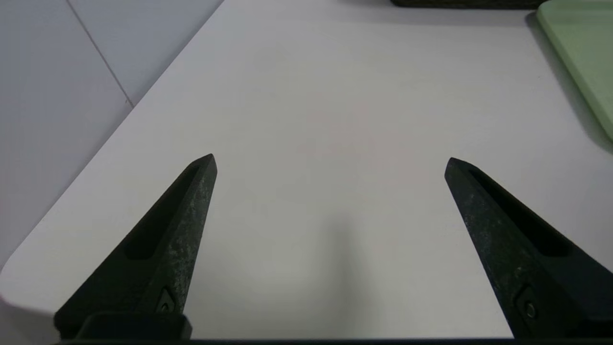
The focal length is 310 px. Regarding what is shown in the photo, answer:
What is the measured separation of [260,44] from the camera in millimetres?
379

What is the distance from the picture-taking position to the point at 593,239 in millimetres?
192

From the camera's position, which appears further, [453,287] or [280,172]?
[280,172]

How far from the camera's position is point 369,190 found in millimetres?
227

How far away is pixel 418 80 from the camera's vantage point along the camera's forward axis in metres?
0.310

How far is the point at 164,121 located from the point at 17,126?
0.352ft

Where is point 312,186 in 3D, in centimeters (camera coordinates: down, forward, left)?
(0.9, 23.4, -0.5)

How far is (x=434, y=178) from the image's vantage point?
230mm

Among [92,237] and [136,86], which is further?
[136,86]

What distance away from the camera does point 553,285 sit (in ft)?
0.224

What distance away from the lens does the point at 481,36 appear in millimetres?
357

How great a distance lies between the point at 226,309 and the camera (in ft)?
0.591

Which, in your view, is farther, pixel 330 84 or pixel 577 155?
pixel 330 84

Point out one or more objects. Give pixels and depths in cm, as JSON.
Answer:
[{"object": "bare worktop", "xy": [334, 119], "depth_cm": 28.0}]

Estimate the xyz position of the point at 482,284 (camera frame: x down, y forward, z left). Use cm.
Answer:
(6.4, 17.9, -10.3)

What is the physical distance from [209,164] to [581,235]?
0.229m

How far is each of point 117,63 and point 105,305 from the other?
29.7 cm

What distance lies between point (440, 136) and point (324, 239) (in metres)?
0.136
